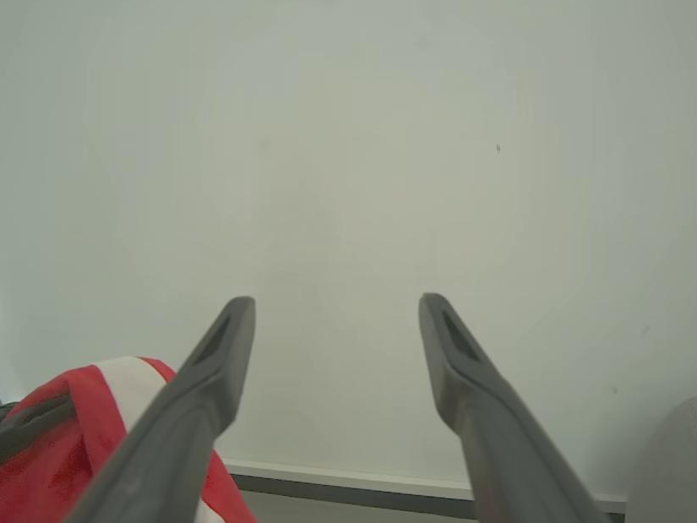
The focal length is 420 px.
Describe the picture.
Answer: Two grey gripper fingers point towards a plain pale surface, with red and white fabric at the lower left and a pale rounded object at the lower right edge.
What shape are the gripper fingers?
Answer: They are long and tapered, with narrow rounded tips.
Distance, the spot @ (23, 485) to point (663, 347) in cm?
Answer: Roughly 62.0 centimeters.
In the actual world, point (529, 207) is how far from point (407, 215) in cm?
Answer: Roughly 14.5 centimeters.
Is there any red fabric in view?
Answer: Yes, there is some red fabric with a white stripe at the lower left.
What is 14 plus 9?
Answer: 14 plus 9 is 23.
